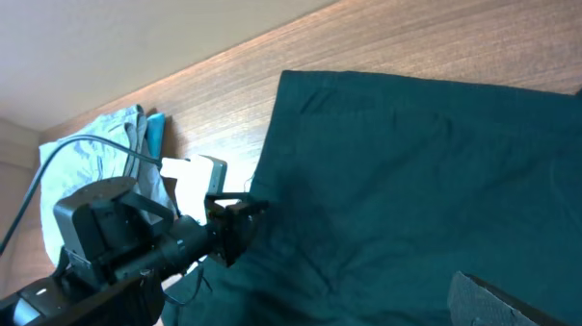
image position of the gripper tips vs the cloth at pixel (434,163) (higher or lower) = lower
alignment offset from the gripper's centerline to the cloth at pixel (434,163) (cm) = right 14.8, down 7.1
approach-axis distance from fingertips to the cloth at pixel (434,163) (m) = 0.264
